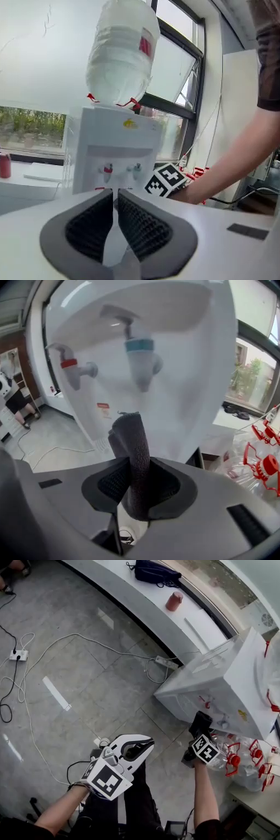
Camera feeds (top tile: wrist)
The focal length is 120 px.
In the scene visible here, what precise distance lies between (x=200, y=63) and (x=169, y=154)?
51.40 inches

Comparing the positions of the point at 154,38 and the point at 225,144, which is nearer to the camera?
the point at 154,38

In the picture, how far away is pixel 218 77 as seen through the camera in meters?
1.352

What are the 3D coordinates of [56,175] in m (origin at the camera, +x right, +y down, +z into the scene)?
(-0.509, 0.237, 0.665)

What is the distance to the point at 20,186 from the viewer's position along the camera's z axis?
463 millimetres

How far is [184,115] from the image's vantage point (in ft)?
4.923

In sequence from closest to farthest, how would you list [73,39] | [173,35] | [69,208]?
[69,208]
[73,39]
[173,35]

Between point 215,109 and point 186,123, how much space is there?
0.405 meters

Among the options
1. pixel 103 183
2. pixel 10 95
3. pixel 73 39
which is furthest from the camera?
pixel 73 39

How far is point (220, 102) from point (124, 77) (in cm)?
141.0

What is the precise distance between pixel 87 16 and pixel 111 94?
3.232 feet

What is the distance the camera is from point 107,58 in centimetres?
35.1

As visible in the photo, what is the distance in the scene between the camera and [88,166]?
338 millimetres

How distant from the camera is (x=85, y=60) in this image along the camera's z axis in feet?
2.639

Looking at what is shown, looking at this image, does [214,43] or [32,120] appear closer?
[32,120]

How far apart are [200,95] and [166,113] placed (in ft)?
1.780

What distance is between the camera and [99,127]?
0.322m

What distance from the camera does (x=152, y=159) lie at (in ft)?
1.628

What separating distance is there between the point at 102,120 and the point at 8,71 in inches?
37.28

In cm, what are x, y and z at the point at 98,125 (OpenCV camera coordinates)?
(-11.1, -3.9, 31.7)

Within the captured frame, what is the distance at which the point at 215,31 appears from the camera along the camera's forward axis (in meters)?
1.286

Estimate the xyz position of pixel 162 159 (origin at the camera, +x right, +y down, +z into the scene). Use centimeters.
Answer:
(28.4, 24.1, 160.8)

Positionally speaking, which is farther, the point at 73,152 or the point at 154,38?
the point at 154,38
